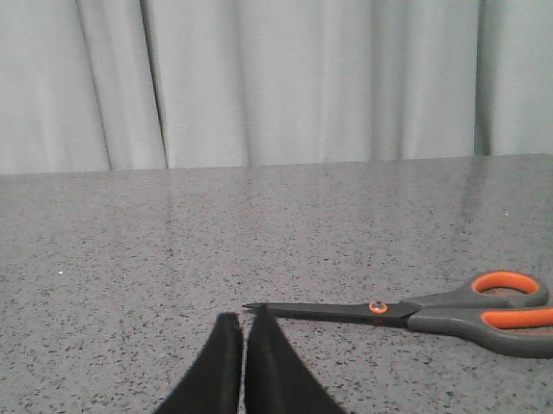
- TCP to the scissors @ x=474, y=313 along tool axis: 13.6 centimetres
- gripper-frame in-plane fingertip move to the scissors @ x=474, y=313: Right: 13.3 centimetres, down: 7.8 centimetres
